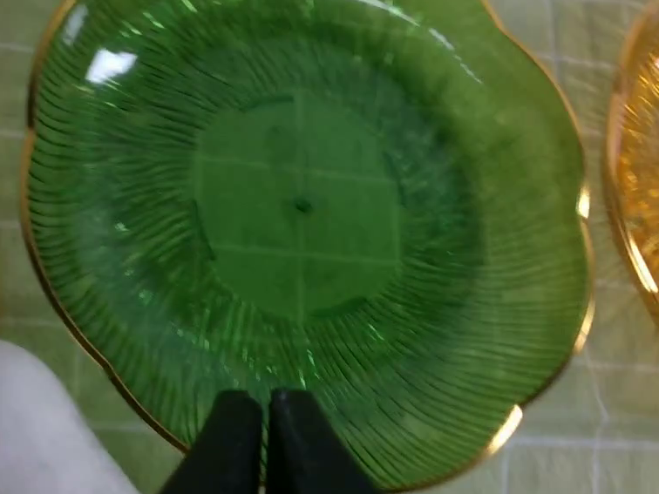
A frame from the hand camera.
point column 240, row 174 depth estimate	35.8cm
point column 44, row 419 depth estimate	25.7cm
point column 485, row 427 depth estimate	33.3cm
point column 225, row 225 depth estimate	34.9cm
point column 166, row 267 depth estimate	33.3cm
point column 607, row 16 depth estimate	46.4cm
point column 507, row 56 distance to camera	38.2cm
